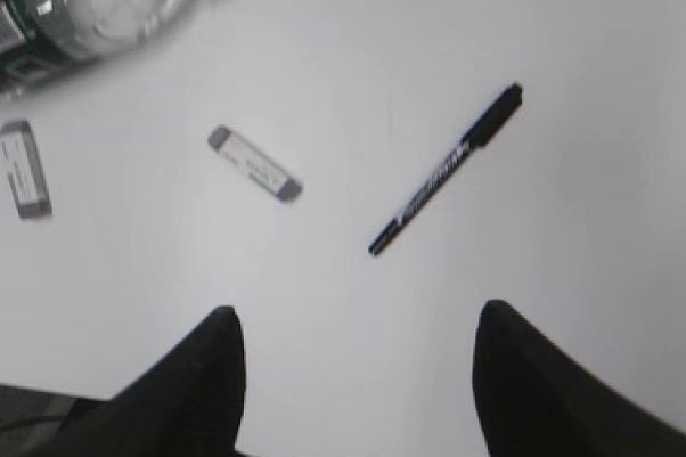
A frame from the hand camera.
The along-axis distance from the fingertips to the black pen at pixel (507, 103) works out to 23.2 cm.
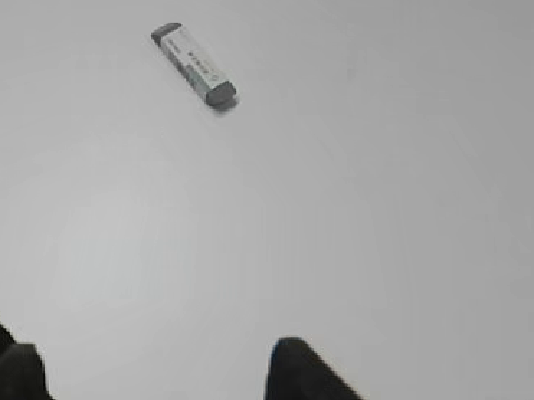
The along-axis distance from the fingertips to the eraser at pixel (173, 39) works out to 30.6 cm.
